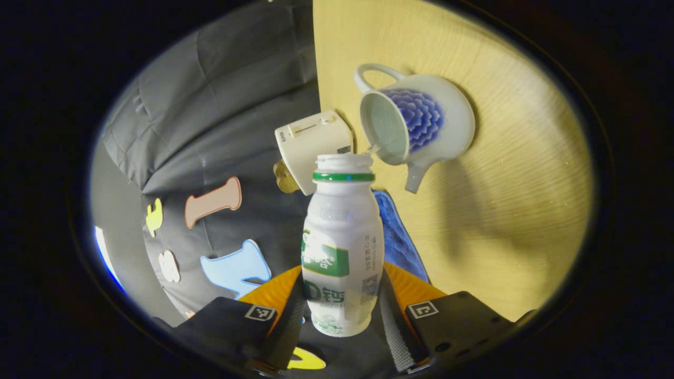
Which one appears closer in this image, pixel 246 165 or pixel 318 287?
pixel 318 287

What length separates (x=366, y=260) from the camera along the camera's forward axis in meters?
0.090

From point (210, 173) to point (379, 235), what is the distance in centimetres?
74.1

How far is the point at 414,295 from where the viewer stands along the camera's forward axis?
0.079 m

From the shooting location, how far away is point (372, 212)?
3.70 inches

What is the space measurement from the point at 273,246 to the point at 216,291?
37.1 cm

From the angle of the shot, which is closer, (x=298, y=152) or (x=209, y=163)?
(x=298, y=152)

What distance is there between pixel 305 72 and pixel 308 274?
71.8cm

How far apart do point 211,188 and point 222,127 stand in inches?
11.68

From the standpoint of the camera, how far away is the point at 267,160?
1.864 ft

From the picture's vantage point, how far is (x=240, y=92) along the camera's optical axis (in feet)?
1.469

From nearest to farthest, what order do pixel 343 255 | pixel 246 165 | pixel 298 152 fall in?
1. pixel 343 255
2. pixel 298 152
3. pixel 246 165

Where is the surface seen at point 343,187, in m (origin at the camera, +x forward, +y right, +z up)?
(0.088, 0.003, 0.003)

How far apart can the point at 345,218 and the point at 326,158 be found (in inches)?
1.54

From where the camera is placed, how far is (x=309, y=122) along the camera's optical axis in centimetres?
34.7

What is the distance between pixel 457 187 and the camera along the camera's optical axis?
15.8 centimetres

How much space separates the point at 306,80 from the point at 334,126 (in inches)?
16.10

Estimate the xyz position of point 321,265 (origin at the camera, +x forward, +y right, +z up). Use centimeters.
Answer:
(8.9, -0.9, -4.8)

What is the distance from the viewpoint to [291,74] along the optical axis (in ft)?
1.556

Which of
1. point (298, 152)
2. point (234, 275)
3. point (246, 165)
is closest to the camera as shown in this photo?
point (298, 152)

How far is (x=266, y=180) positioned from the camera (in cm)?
54.8

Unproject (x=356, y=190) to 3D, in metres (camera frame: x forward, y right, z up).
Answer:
(0.090, 0.010, 0.002)

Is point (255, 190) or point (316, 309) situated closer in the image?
point (316, 309)
